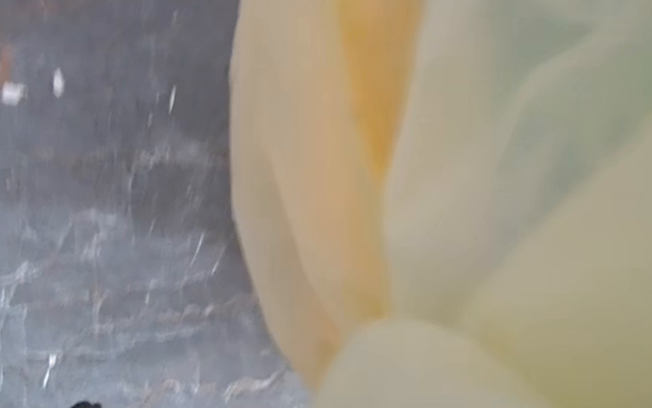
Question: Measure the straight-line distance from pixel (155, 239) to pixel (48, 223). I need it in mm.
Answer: 32 millimetres

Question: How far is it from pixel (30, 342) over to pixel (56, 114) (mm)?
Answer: 63 millimetres

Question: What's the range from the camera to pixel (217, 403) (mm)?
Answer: 152 millimetres

